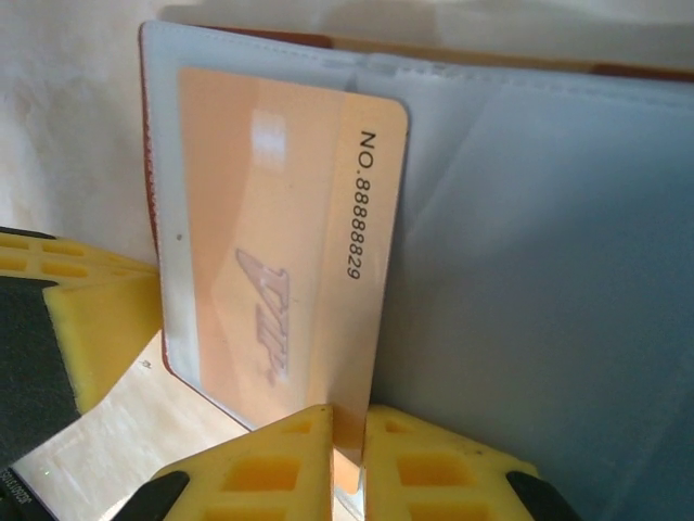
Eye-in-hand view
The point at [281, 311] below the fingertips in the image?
nope

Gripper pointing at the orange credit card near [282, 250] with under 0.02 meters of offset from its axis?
nope

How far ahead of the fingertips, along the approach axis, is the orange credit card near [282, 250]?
0.009 meters

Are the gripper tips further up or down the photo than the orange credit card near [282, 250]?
down

